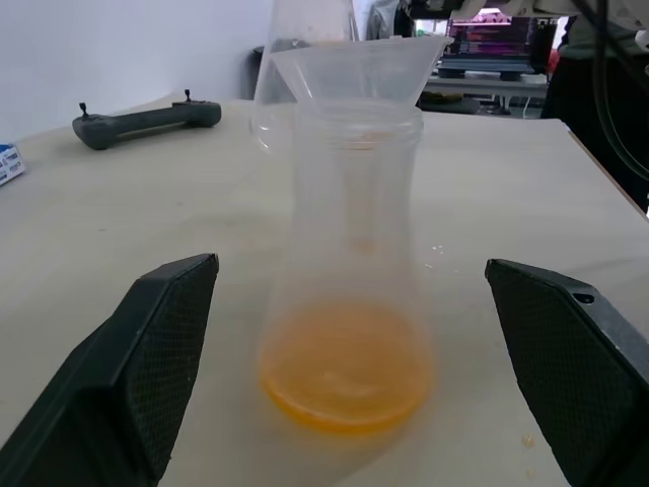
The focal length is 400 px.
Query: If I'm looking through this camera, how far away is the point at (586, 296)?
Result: around 7.3 centimeters
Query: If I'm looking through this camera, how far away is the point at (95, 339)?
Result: around 6.3 centimeters
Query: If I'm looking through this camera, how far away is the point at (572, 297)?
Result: around 7.2 centimeters
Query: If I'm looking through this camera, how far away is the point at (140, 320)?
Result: around 6.6 centimeters
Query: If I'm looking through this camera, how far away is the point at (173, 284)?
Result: around 7.6 centimeters
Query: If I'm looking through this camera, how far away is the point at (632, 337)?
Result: around 6.4 centimeters
